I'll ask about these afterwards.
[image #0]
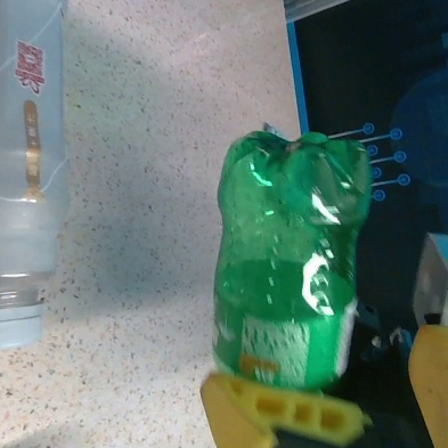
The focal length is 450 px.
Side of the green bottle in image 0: right.
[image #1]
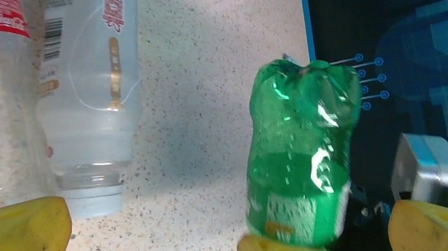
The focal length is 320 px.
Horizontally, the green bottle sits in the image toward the right.
